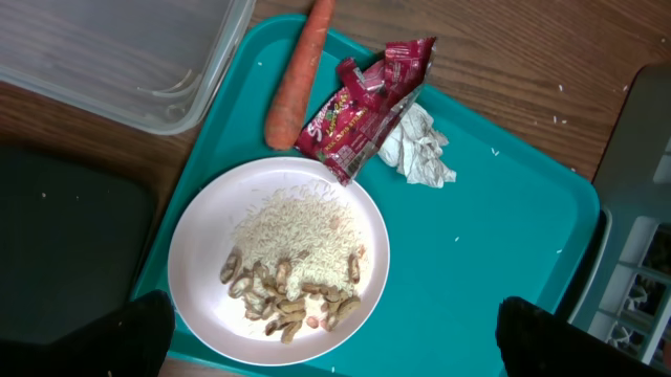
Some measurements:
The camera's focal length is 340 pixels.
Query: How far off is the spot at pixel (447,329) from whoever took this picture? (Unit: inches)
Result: About 14.4 in.
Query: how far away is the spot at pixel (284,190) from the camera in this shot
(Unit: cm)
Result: About 29.1 cm.
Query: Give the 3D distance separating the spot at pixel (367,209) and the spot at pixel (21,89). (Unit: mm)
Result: About 275 mm.
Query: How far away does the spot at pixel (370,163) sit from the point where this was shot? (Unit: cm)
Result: About 31.3 cm.
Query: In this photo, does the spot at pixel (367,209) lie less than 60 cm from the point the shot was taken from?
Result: Yes.
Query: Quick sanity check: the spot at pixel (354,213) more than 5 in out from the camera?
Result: Yes.
